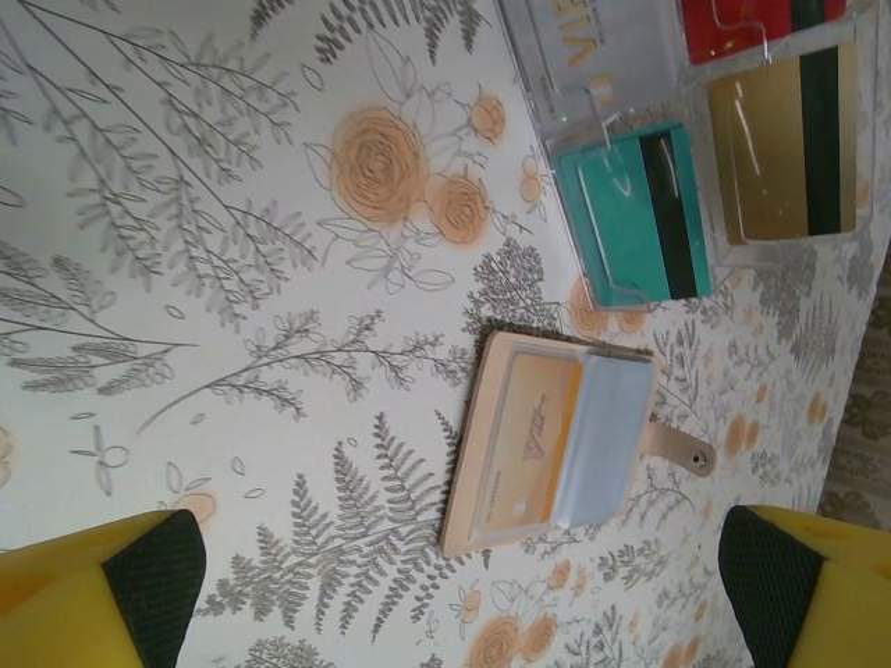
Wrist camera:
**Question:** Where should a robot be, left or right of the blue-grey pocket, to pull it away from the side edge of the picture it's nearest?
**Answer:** left

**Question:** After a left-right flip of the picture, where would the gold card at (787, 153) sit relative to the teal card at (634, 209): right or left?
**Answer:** left

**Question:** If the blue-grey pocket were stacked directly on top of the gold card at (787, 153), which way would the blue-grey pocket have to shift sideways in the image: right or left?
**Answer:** right

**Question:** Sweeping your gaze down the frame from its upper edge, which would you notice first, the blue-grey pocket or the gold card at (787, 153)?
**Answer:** the gold card

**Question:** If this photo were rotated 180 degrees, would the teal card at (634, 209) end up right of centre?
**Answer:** no

